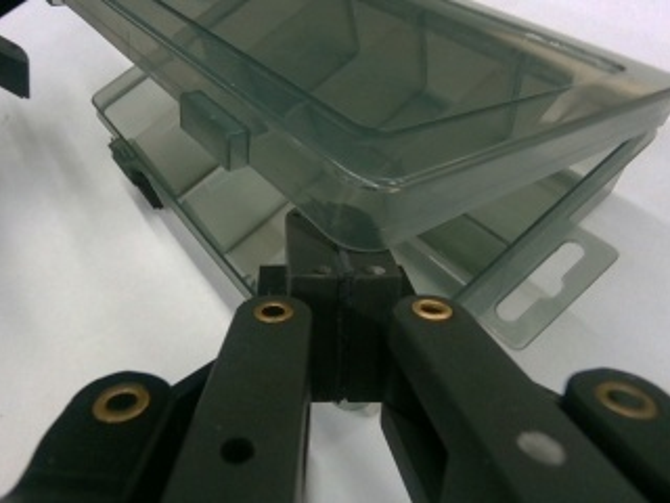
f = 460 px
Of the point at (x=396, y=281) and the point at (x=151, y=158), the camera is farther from the point at (x=151, y=158).
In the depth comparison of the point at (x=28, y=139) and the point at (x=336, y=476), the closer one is the point at (x=336, y=476).
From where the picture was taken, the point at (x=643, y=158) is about 0.187 m away.
